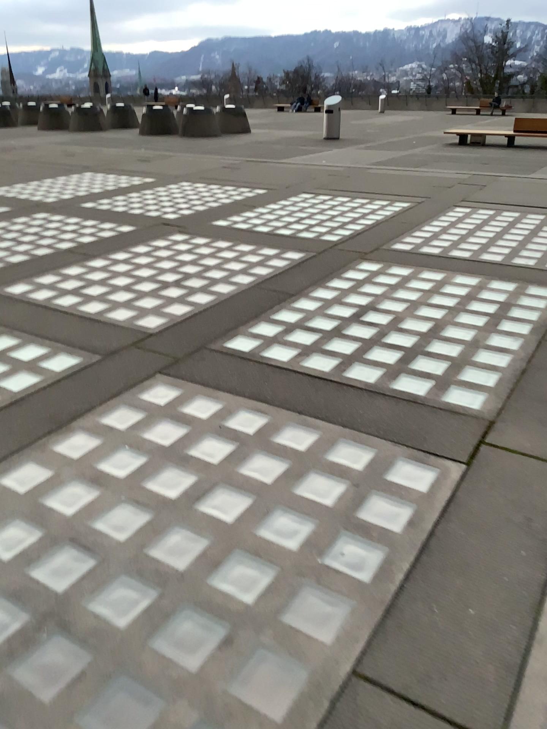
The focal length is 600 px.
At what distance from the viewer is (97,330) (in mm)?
3844

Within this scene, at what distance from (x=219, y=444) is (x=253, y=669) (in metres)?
1.13

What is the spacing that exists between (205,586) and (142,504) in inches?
19.6

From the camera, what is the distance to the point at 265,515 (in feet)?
7.27

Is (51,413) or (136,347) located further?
(136,347)

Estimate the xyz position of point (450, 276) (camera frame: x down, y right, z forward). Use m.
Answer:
(-0.62, 1.38, 4.69)

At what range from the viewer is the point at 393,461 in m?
2.54

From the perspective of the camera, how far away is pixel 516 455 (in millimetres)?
2551

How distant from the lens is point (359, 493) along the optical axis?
235 centimetres

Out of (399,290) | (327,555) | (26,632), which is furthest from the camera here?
(399,290)

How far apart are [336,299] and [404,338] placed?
0.77 metres

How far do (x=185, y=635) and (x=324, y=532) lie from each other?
2.02 ft

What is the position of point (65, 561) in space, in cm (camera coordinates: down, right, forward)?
(68, -69, 202)

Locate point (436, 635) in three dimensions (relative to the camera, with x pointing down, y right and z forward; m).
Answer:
(0.80, 0.47, 1.73)

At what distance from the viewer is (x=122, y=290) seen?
4.50 m

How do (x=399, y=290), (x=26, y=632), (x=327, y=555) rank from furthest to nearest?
(x=399, y=290)
(x=327, y=555)
(x=26, y=632)

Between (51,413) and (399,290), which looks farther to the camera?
(399,290)

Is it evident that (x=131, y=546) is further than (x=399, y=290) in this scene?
No

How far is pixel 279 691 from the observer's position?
1570 mm

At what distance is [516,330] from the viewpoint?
375cm

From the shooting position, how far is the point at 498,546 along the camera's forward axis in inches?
81.0

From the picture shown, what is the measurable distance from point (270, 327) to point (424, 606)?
2.30m

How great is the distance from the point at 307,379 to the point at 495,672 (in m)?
1.81
